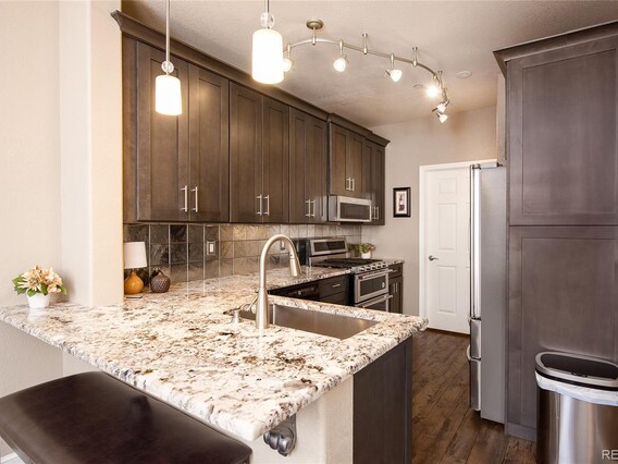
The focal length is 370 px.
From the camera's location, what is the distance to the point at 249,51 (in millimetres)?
2777

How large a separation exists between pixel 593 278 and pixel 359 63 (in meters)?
2.22

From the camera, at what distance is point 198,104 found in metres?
2.49

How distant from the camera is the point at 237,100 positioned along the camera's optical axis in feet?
9.24

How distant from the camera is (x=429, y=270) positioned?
4.59 meters

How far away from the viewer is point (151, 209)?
221cm

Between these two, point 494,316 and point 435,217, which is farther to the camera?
point 435,217

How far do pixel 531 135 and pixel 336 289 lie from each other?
2.04 metres

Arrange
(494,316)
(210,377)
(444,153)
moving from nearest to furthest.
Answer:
(210,377)
(494,316)
(444,153)

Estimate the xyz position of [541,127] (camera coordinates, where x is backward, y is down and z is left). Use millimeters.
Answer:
(-2170, -634, -1418)

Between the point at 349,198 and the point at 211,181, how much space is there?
1848 millimetres

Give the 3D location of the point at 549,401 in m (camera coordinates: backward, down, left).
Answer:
(-1.89, 0.90, -1.28)

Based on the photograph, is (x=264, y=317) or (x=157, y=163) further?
(x=157, y=163)

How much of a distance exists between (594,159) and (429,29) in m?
1.30

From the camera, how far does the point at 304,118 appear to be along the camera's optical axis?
3542 millimetres

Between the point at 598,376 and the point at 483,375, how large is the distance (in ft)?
2.59

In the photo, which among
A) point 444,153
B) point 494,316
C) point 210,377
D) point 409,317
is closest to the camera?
point 210,377

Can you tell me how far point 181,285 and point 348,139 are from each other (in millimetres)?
2449

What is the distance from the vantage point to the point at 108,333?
1466mm

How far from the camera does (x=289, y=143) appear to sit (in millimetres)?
3374

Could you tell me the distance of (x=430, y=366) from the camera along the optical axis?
339cm

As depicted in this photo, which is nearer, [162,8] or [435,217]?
[162,8]

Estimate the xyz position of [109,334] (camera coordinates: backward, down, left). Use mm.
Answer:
(-1450, 399, 771)
